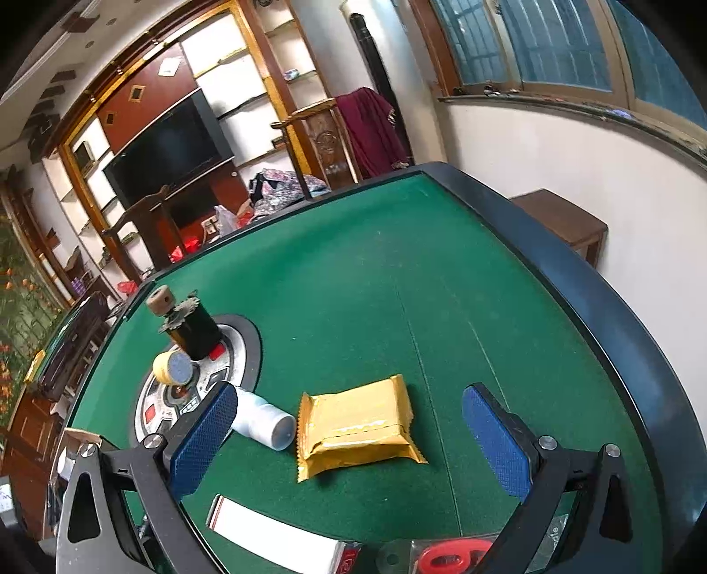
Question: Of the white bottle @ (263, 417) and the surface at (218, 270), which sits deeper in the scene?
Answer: the surface at (218, 270)

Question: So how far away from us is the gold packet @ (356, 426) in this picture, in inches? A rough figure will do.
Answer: 6 in

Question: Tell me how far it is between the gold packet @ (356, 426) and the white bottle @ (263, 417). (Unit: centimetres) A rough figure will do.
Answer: 7 cm

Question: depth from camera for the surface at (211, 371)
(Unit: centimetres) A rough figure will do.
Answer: 27 cm

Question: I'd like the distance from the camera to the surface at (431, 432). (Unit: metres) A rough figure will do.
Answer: 0.16 m

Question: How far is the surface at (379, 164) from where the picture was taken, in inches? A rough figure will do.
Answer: 40 in

